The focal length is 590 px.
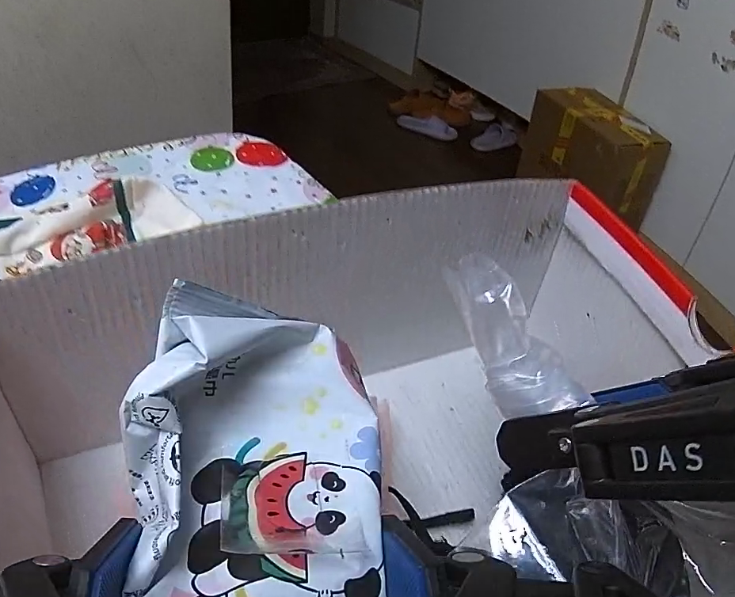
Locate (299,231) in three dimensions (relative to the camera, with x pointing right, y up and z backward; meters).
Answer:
(-0.025, 0.025, -0.220)

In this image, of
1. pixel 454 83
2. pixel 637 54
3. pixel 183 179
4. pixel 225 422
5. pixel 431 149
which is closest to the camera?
pixel 225 422

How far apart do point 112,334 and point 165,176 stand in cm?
23.8

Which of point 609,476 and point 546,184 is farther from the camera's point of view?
point 546,184

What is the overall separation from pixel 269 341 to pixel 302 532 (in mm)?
51

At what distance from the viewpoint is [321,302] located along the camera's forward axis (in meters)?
0.25

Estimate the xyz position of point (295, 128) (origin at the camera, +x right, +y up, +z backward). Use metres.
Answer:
(-0.239, 0.610, -2.052)

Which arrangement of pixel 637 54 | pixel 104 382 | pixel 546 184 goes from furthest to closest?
pixel 637 54
pixel 546 184
pixel 104 382

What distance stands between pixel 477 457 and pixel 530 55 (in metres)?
1.88

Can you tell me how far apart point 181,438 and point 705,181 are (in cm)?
171.1

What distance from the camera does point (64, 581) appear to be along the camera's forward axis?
8.4 cm

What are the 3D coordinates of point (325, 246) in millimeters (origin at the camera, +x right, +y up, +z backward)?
(-16, 20, -230)

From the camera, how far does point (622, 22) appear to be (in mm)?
1508

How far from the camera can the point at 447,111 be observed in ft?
7.25

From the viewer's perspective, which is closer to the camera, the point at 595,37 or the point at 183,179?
the point at 183,179

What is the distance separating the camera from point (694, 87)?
4.584ft

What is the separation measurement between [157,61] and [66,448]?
100.4 cm

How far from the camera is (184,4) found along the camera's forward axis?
3.275 feet

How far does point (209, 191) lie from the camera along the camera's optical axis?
1.324 ft

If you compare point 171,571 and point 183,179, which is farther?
point 183,179

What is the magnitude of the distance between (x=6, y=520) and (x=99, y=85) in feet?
3.46

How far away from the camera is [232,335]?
0.14 metres

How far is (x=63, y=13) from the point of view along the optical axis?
869mm
